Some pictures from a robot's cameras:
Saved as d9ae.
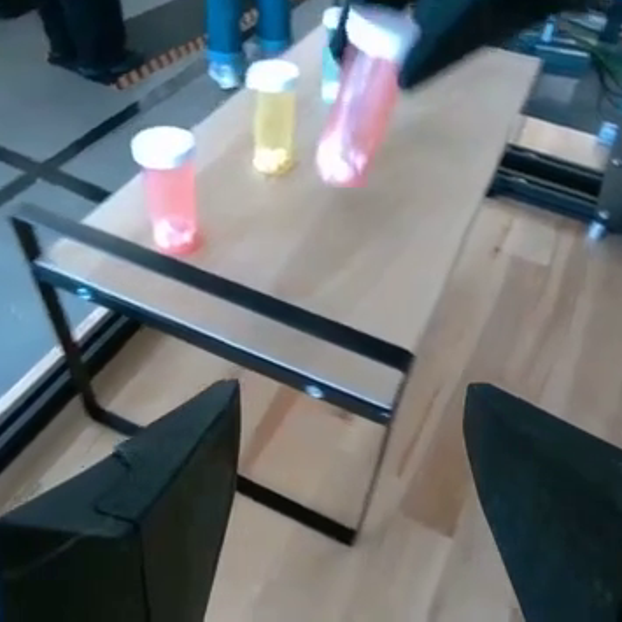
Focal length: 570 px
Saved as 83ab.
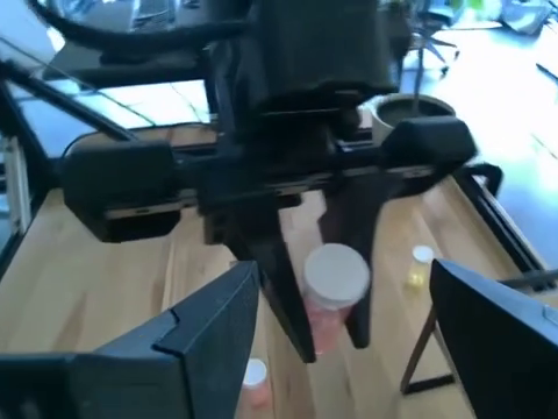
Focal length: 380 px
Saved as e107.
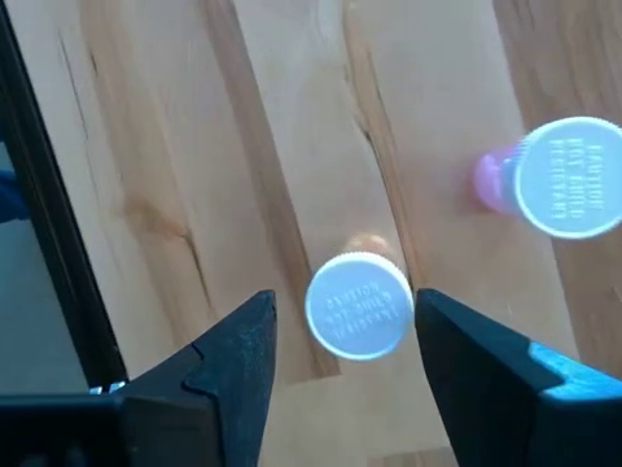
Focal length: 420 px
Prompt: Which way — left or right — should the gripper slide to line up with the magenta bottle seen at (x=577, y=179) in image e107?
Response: right

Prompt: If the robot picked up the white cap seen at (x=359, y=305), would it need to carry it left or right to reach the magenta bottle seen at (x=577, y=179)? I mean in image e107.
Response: right

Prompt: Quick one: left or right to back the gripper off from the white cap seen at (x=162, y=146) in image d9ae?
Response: right

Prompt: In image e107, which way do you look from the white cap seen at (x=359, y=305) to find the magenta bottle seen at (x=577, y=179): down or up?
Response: up

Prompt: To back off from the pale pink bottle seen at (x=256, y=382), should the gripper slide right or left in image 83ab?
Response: right

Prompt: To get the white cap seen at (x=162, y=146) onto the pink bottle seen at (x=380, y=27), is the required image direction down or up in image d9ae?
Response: up

